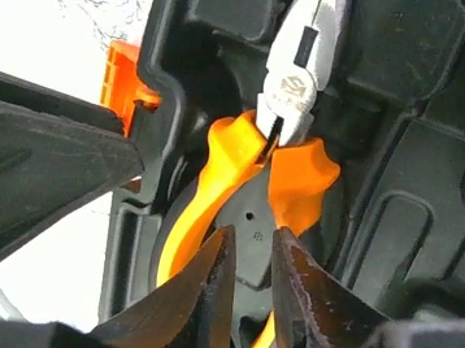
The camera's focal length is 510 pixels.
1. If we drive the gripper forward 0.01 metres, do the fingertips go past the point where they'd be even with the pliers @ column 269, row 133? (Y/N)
N
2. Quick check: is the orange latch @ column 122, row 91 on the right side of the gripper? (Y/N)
N
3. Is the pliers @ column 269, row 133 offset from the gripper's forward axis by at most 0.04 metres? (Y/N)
Y
